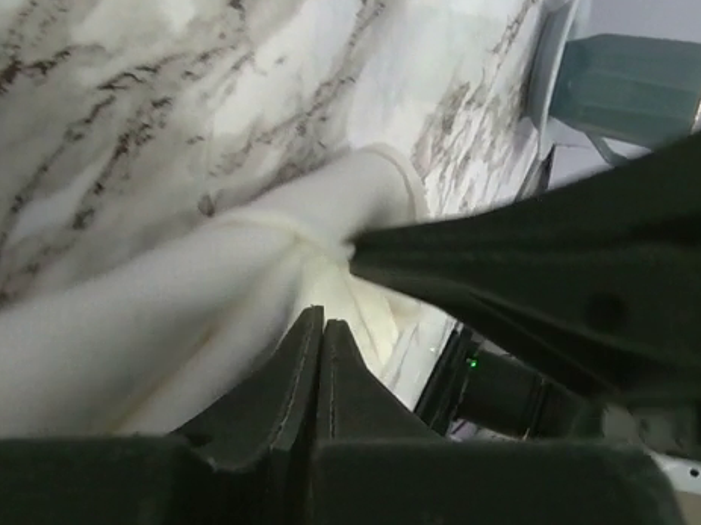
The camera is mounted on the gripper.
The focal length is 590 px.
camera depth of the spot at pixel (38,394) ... 9 cm
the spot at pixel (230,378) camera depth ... 13 cm
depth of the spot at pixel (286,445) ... 7 cm
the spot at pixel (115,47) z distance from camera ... 10 cm
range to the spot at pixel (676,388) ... 12 cm
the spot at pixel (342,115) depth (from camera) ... 18 cm
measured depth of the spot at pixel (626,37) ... 45 cm
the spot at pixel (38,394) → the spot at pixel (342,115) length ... 12 cm
